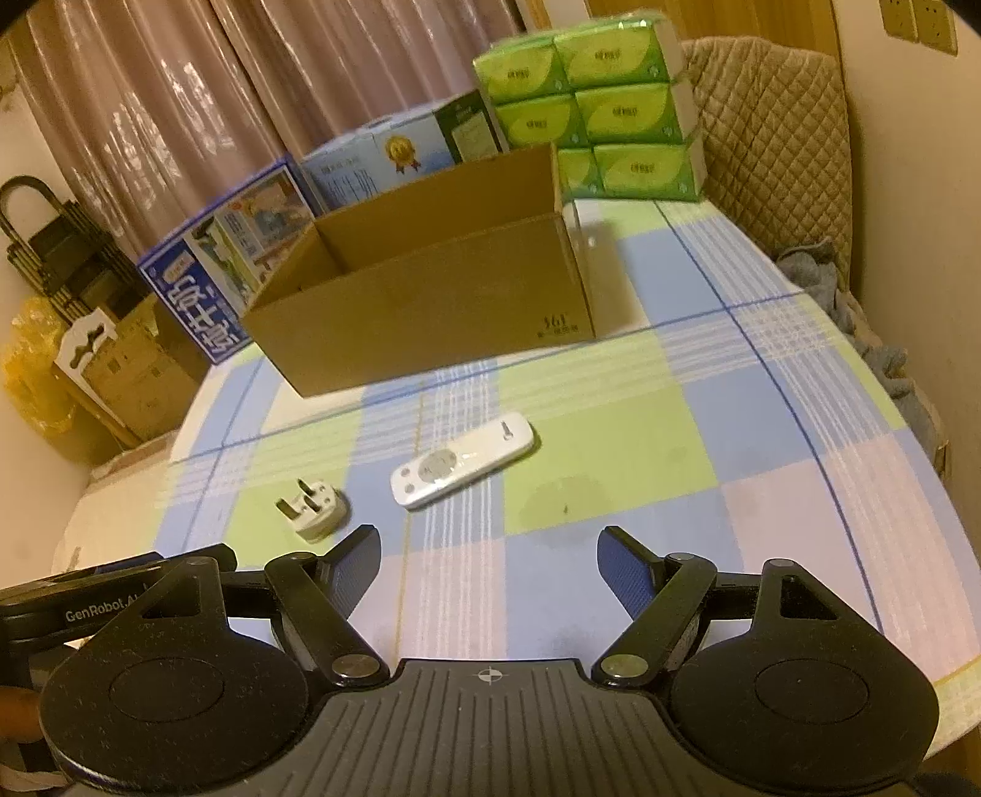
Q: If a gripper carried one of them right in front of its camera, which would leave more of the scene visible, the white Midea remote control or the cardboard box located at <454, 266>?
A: the white Midea remote control
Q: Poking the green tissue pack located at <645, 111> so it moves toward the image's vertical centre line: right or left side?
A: right
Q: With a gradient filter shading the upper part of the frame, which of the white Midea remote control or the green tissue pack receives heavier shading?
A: the green tissue pack
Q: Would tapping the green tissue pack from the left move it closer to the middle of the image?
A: no
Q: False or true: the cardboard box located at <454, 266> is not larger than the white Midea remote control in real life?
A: false
